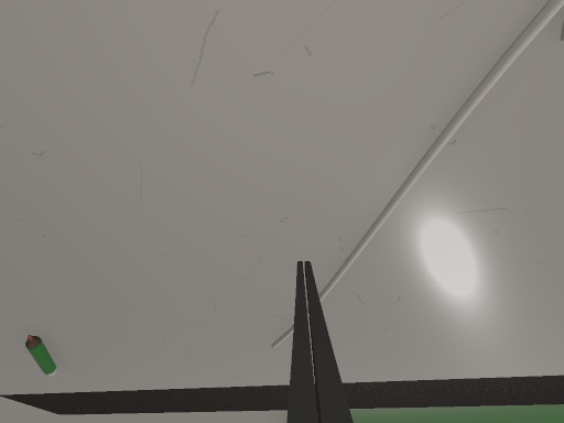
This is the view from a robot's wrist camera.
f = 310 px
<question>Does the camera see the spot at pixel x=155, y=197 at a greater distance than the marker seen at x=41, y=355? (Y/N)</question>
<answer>N.</answer>
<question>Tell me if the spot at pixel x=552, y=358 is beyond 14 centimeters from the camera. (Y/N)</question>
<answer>Y.</answer>
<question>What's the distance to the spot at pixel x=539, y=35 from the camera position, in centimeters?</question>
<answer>10.1 centimeters.</answer>
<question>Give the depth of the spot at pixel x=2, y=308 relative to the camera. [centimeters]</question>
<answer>25.5 centimeters.</answer>
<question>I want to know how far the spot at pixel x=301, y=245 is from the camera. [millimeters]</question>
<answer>183 millimeters.</answer>
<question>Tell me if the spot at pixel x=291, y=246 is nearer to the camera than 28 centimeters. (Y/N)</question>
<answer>Y.</answer>
